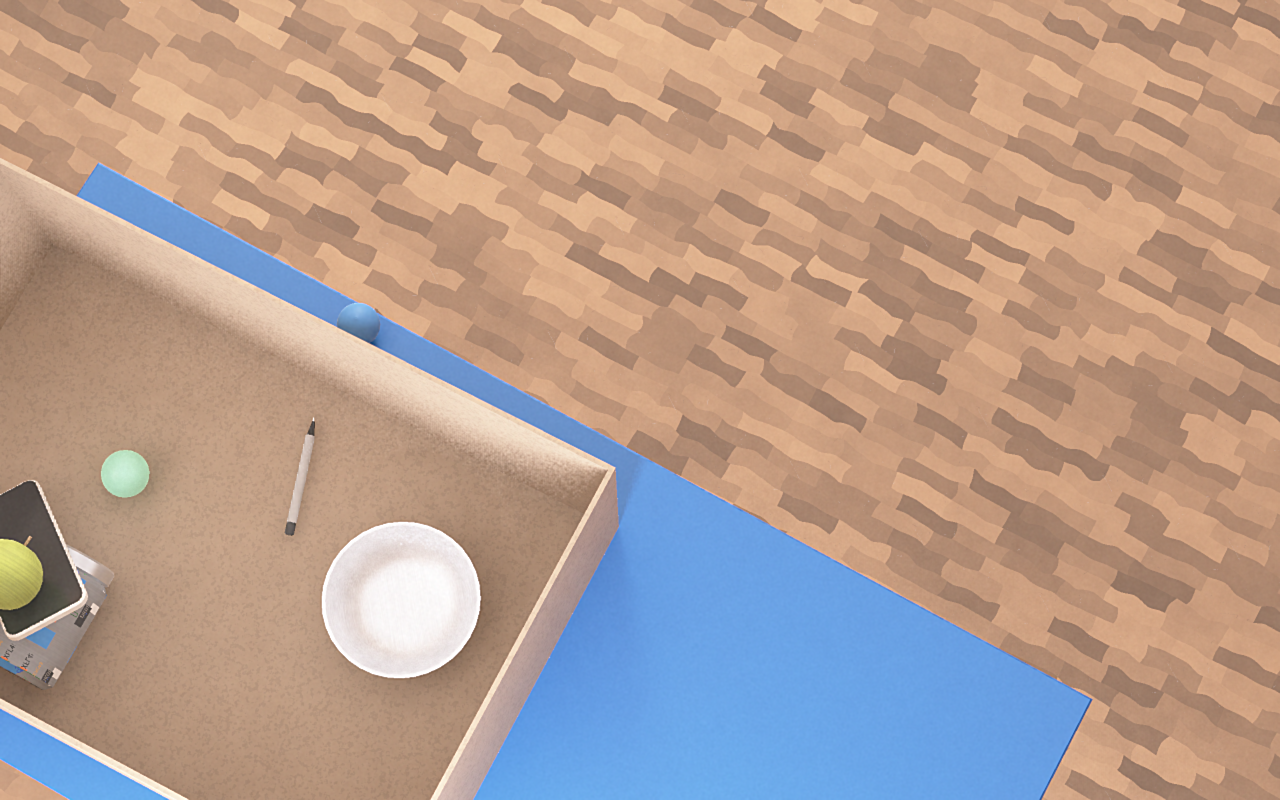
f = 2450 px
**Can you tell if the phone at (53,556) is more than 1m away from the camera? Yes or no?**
Yes

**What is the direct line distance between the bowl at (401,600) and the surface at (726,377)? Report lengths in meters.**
1.03

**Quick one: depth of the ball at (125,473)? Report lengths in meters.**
2.19

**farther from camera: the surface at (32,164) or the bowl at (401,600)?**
surface at (32,164)

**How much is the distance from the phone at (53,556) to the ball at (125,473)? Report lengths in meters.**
0.11

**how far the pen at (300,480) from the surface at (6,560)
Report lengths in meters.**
0.28

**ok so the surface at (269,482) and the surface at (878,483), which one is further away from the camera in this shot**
surface at (878,483)

